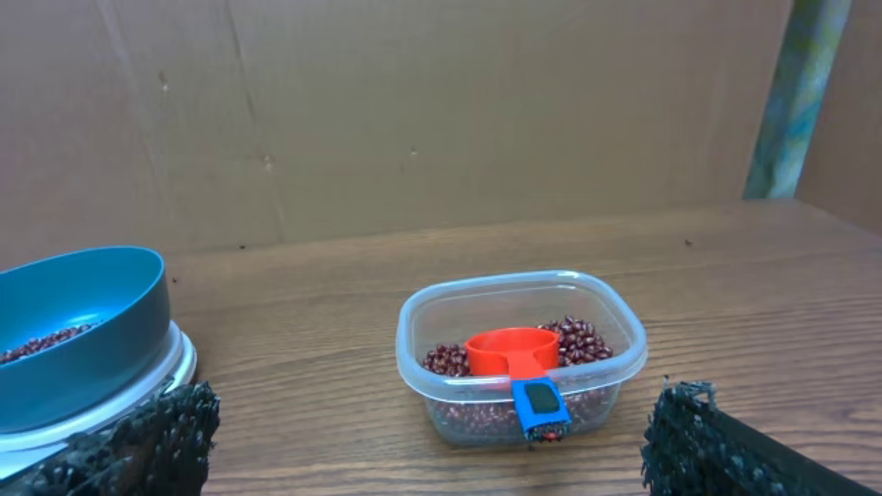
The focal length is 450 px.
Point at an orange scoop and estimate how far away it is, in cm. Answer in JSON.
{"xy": [528, 356], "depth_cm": 26.8}
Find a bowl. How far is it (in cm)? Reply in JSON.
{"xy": [99, 284], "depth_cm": 39.8}
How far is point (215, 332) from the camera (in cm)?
44.6
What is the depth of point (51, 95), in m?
0.534
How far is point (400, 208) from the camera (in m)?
0.617
